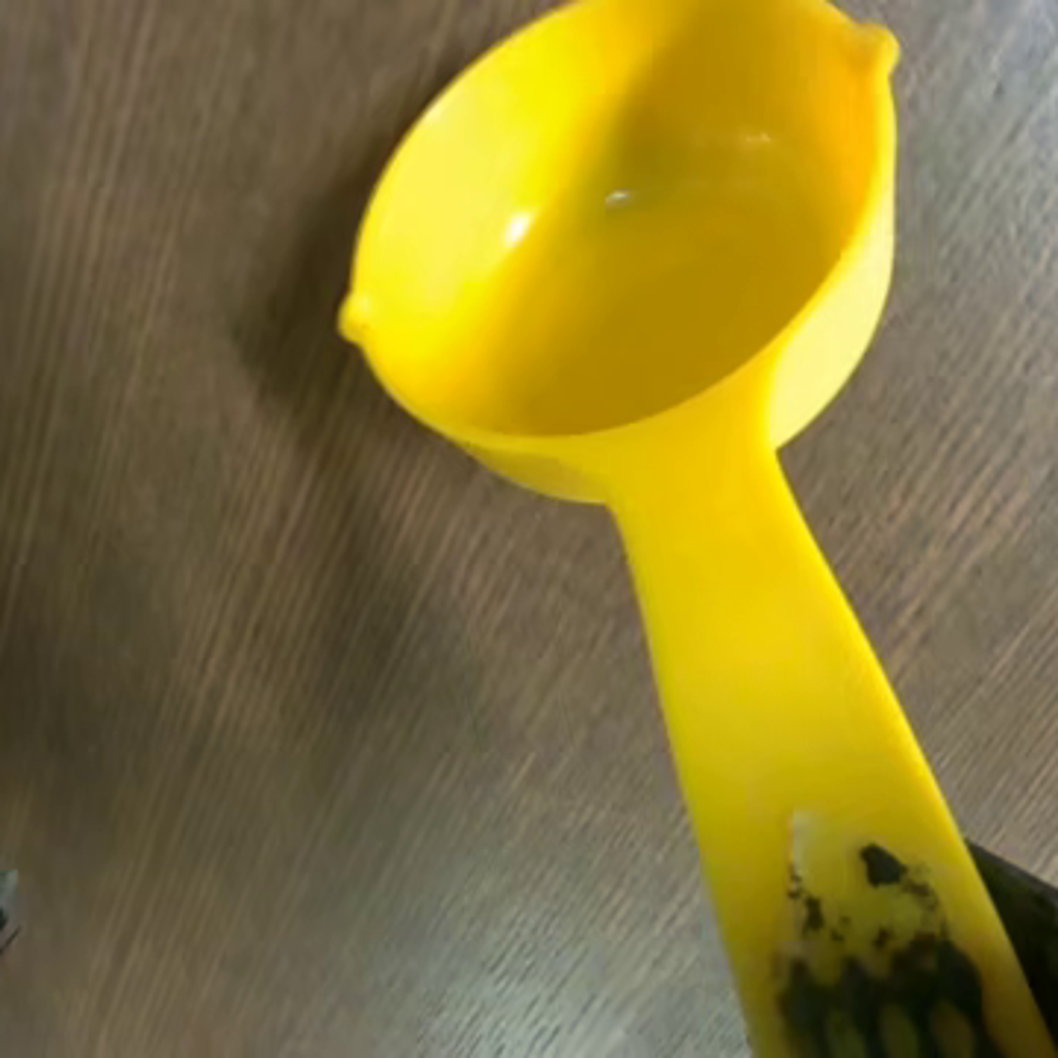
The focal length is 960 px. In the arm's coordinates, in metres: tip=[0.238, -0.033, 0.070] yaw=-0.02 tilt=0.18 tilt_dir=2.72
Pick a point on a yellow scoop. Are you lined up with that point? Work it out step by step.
Yellow scoop: at (612, 312)
Where the gripper would land: (533, 563)
Offset right in the image ≈ 0.011 m
Offset up in the image ≈ 0.045 m
Image right, in the arm's axes = (cos(yaw), sin(yaw)) = (cos(-0.02), sin(-0.02)) = (1.000, -0.020)
Image up, in the arm's axes = (-sin(yaw), cos(yaw)) = (0.020, 1.000)
Move = offset right × image right + offset up × image up = 0.011 × (1.000, -0.020) + 0.045 × (0.020, 1.000) = (0.012, 0.045) m
Target = tip + move = (0.238, -0.033) + (0.012, 0.045) = (0.250, 0.012) m
Distance to move = √(0.012² + 0.045²) = 0.047 m
Lined up (within 0.02 m)? 0.047 ≥ 0.02, so no
